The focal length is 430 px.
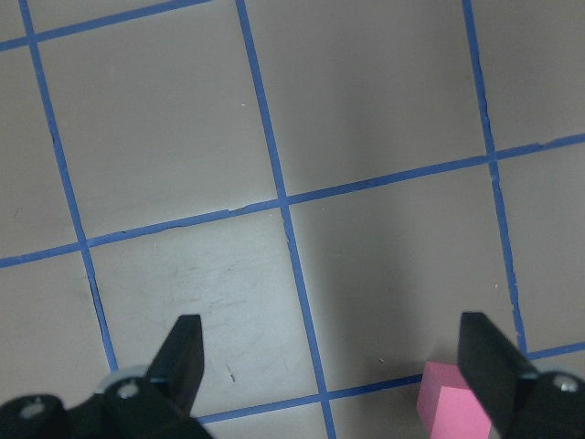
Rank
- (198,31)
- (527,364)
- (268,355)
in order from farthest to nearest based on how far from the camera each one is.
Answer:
(268,355)
(198,31)
(527,364)

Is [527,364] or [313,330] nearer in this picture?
[527,364]

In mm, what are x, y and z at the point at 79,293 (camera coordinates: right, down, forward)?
(-259, 88, 502)

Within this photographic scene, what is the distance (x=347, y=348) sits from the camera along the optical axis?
1.650 ft

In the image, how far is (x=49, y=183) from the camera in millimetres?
491

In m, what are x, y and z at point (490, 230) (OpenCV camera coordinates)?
(0.217, 0.014, 0.486)

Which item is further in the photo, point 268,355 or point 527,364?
point 268,355

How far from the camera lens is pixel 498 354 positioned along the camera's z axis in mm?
115

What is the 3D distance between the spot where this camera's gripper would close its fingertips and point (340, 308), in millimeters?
348

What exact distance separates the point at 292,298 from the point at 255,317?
0.160 ft

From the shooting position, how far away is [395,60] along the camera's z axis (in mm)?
471

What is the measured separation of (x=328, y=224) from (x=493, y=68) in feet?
0.820

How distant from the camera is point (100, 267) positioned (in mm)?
499

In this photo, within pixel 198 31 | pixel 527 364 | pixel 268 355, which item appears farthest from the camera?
pixel 268 355

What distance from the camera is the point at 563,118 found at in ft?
1.552

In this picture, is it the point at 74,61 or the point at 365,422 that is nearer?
the point at 74,61

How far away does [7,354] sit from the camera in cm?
51.1

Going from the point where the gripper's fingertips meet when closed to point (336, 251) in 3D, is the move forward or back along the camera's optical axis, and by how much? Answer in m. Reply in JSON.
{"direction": "forward", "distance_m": 0.333}

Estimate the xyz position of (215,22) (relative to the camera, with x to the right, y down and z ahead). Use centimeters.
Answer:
(-9.3, -21.6, 47.1)

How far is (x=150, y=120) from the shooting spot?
48.2cm

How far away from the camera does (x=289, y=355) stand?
1.657ft

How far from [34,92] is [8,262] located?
19.9cm

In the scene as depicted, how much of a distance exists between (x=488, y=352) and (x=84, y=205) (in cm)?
48.2

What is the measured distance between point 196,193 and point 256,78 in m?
0.146

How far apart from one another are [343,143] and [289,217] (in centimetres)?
10.3

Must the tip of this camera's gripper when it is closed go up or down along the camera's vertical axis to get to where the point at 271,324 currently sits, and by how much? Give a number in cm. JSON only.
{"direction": "down", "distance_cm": 8.6}

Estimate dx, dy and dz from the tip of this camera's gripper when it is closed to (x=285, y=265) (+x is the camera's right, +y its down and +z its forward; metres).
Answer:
(-0.028, 0.016, 0.336)
